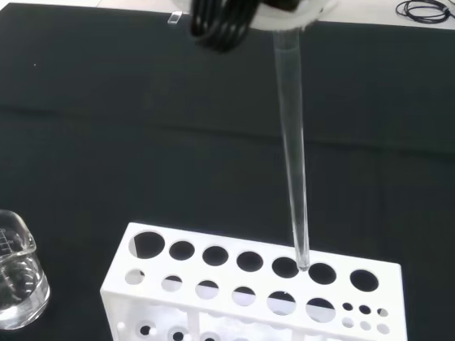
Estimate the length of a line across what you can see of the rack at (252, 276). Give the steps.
Actual span ≈ 23.4 cm
Opposite edges: (103, 281), (402, 281)
Span in pixels = 402 - 103 = 299 px
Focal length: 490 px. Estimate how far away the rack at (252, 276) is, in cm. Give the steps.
Distance from the camera = focal length × actual span / span in pixels = 490 × 23.4 / 299 = 38.3 cm
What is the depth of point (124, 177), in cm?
61.4
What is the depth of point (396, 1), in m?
2.589
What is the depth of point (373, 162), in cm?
61.7
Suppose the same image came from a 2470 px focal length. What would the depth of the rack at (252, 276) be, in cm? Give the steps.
Distance from the camera = focal length × actual span / span in pixels = 2470 × 23.4 / 299 = 193.3 cm
